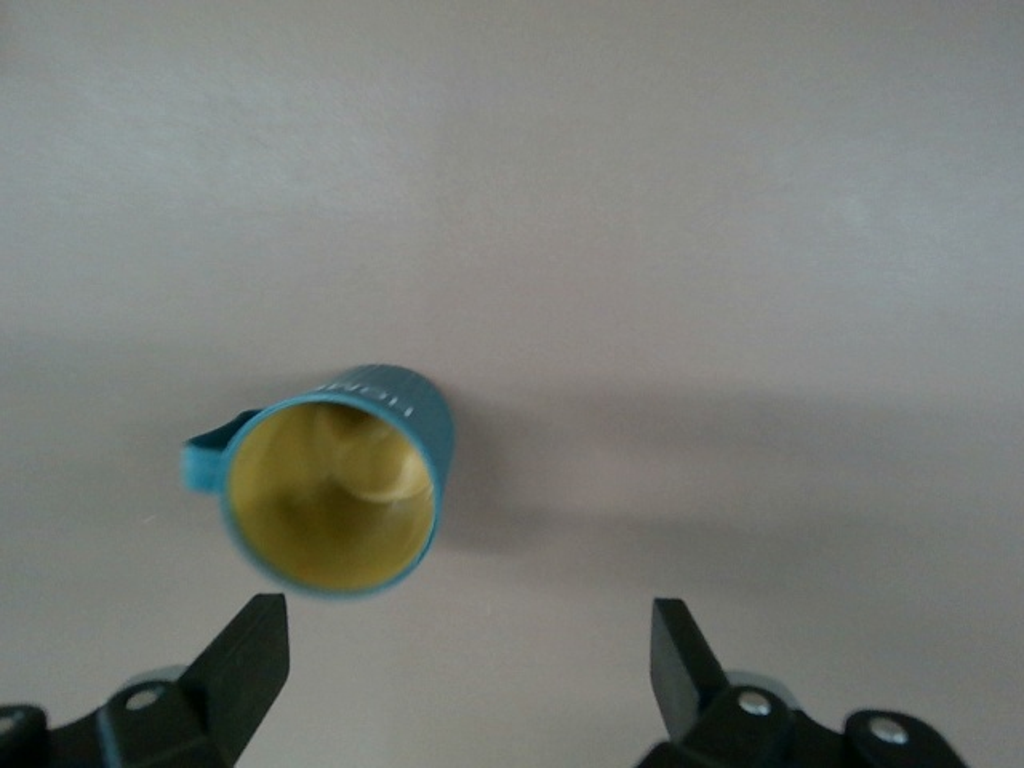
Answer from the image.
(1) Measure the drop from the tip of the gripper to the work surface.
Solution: approx. 163 millimetres
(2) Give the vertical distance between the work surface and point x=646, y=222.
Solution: approx. 0 millimetres
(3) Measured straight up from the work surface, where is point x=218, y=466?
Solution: approx. 75 millimetres
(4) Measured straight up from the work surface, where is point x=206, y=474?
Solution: approx. 74 millimetres
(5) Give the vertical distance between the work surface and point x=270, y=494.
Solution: approx. 56 millimetres
